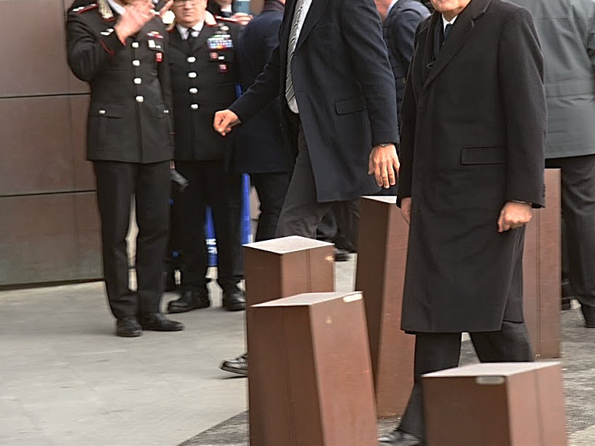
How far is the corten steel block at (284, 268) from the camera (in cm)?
934.0
